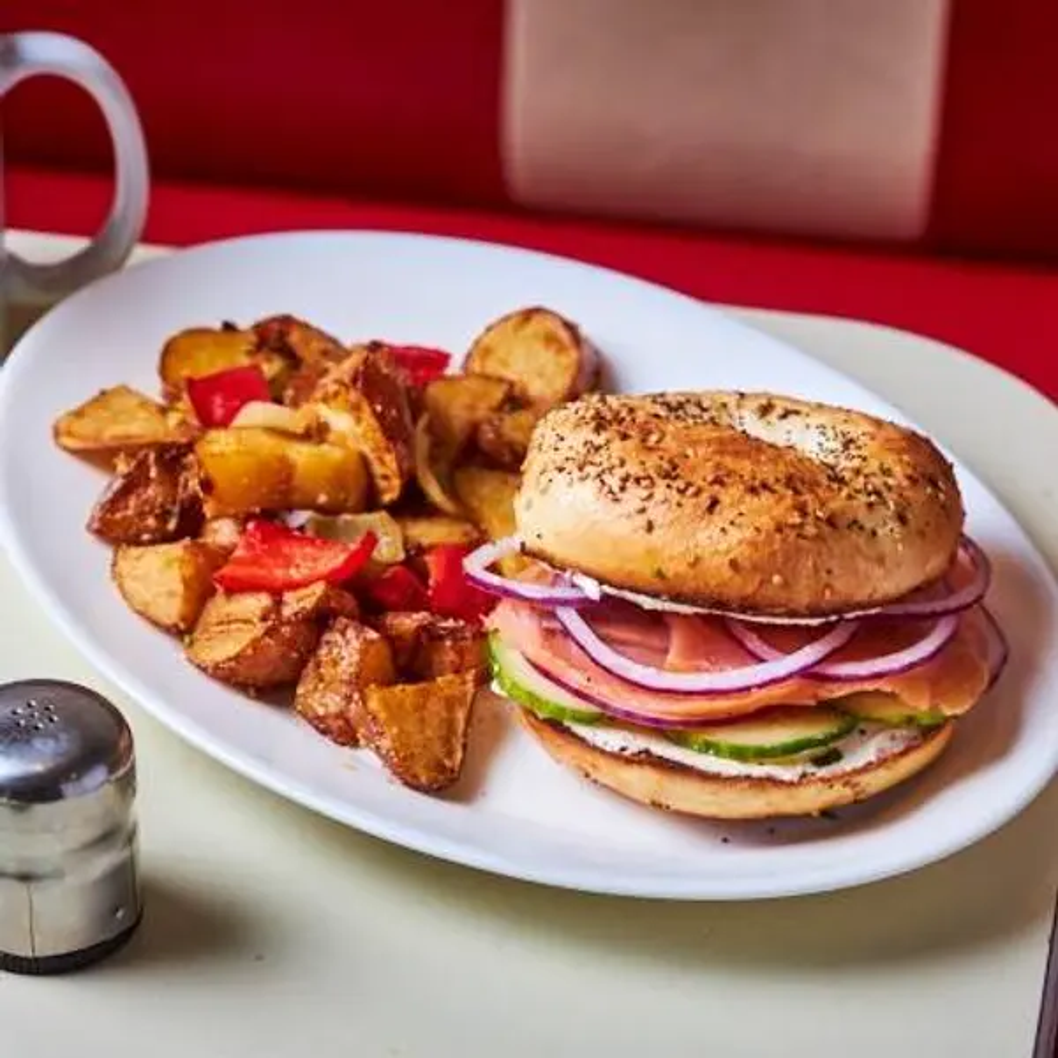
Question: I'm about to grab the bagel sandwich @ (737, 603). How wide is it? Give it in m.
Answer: 0.131 m

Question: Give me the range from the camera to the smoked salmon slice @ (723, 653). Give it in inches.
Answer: 32.8 in

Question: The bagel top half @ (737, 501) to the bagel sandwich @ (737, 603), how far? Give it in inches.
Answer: 1.0 in

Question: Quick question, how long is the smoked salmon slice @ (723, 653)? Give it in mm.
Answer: 122 mm

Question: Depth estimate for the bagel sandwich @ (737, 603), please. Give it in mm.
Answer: 827 mm

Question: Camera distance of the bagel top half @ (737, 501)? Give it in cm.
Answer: 83.5 cm

